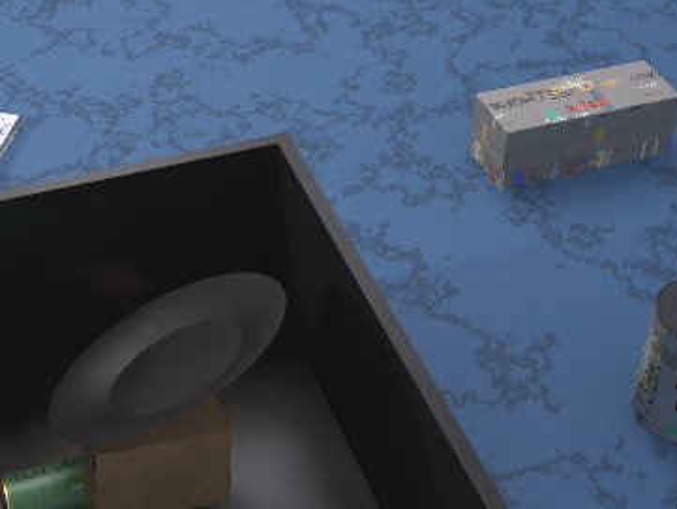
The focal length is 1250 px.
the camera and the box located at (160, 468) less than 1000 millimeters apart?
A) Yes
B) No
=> A
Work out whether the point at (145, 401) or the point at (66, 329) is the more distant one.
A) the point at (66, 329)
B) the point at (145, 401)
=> A
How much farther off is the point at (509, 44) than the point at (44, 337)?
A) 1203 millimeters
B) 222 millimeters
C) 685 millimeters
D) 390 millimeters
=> D
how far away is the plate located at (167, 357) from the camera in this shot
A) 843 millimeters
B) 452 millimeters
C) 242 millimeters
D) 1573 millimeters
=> A
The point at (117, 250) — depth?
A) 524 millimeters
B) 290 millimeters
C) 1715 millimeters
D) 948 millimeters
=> D
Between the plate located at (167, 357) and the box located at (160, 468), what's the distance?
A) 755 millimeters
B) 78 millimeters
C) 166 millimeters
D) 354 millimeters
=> B
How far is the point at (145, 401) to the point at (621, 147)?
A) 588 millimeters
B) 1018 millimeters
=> A
